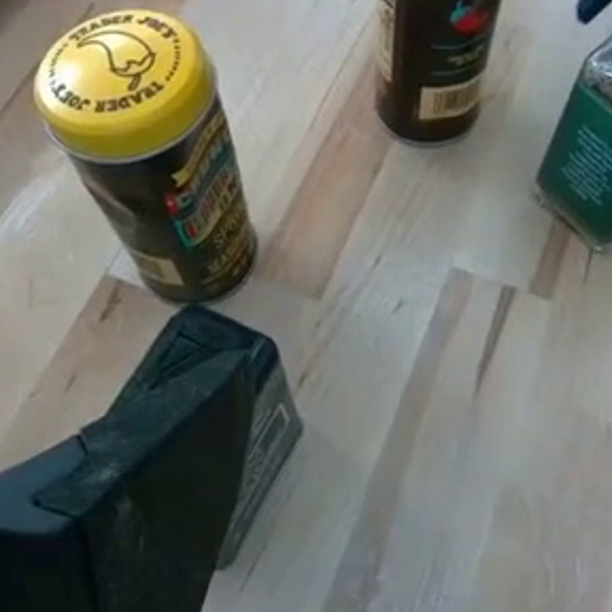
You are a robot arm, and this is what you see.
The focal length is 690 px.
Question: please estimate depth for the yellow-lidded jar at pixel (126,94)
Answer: 18.4 cm

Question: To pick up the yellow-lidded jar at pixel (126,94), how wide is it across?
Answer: 4.5 cm

